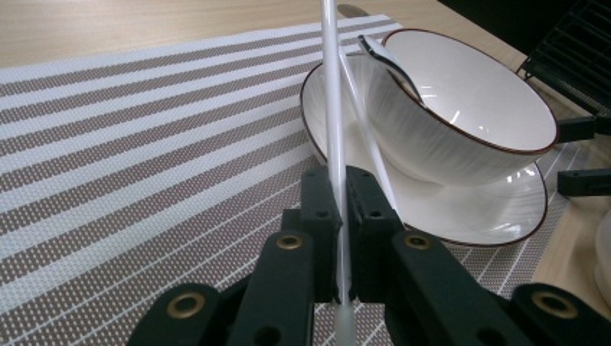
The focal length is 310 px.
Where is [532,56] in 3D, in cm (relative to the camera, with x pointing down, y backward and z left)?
(-13.9, -37.1, -27.1)

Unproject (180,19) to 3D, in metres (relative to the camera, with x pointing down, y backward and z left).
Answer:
(-0.139, -0.281, 0.113)

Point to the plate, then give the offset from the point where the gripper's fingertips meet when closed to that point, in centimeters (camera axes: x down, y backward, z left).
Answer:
[506,209], offset (1.8, -9.9, -12.8)

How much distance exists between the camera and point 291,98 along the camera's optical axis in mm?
251

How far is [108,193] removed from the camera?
158 millimetres

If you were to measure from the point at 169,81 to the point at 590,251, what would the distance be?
0.337m

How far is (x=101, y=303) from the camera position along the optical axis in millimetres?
128

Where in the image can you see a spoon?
(382, 54)

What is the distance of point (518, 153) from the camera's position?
151 millimetres

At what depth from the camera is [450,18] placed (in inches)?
20.11

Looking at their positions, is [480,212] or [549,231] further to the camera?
[549,231]

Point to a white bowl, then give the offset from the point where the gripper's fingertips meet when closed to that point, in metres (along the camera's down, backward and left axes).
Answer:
(463, 108), offset (-0.054, -0.112, -0.104)

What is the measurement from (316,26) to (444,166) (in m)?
0.248

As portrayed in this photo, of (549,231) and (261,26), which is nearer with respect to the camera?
(549,231)

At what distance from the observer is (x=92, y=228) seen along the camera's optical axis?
0.477 ft

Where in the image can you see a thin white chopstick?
(332, 108)

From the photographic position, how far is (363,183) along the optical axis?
0.311 feet

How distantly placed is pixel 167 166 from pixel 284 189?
2.70 inches

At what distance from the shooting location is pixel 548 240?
0.754ft

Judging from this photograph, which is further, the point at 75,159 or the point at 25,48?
the point at 25,48

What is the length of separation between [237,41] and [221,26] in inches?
1.06
